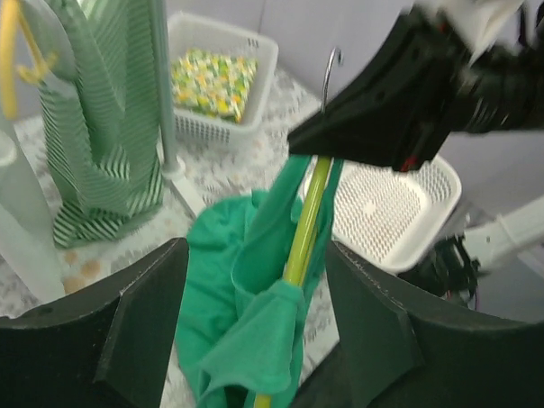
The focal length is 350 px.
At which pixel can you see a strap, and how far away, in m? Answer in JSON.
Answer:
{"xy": [270, 335], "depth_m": 0.243}

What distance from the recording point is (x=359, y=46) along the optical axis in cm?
85.6

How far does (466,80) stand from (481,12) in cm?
3.6

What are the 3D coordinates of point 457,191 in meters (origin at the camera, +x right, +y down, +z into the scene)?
(0.384, -0.026, 0.742)

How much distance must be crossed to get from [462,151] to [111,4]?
2.478ft

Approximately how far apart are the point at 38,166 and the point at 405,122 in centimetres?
65.7

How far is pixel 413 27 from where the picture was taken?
0.220 metres

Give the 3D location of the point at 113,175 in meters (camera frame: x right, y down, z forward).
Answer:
(-0.227, -0.041, 0.494)

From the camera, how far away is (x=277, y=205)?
31.3cm

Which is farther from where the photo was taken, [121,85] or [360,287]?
[121,85]

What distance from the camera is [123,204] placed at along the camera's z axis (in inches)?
21.01

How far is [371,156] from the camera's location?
0.275 metres

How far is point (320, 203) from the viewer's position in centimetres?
26.8

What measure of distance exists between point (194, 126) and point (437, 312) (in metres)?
0.670

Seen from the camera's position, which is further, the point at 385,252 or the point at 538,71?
the point at 385,252

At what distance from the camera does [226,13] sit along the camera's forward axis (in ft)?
3.034

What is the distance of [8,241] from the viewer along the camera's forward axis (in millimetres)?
370

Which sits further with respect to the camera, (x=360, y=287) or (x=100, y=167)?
(x=100, y=167)
